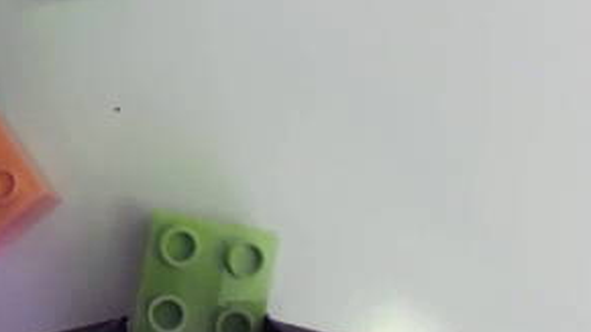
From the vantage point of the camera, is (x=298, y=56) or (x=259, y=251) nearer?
(x=259, y=251)

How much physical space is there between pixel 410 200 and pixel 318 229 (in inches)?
1.28

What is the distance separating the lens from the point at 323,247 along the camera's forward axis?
0.134 meters

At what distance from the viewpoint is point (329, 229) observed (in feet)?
0.446

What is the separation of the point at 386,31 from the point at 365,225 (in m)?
0.067

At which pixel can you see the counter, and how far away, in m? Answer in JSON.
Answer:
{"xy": [486, 108], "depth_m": 0.161}

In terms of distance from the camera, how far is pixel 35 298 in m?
0.109

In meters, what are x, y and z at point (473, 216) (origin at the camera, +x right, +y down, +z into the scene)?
(0.062, 0.016, 0.151)

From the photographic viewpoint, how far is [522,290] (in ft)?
0.501

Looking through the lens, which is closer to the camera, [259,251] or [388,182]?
[259,251]

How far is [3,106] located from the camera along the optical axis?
0.383 feet

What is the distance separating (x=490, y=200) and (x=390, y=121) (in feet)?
0.153

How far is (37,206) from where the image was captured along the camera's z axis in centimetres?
10.3

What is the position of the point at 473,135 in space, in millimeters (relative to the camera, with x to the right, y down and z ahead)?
(64, -12, 157)

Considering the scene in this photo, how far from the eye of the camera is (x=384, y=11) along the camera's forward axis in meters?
0.157

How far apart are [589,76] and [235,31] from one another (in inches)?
6.56

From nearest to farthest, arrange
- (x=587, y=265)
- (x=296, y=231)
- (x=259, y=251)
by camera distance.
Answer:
(x=259, y=251) < (x=296, y=231) < (x=587, y=265)

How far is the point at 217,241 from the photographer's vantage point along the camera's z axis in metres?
0.107
